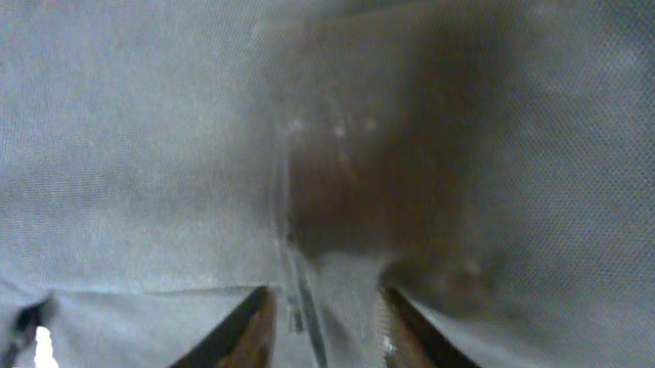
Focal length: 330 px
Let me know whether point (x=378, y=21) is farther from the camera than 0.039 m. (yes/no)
Yes
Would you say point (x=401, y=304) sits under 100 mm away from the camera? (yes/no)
Yes
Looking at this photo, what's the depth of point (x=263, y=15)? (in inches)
Estimated at 3.6 in.
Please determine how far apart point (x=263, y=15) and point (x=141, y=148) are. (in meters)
They're about 0.062 m apart.
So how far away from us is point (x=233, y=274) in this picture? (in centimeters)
Approximately 12.8 cm.
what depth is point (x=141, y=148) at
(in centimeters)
Its depth is about 11.4 cm.
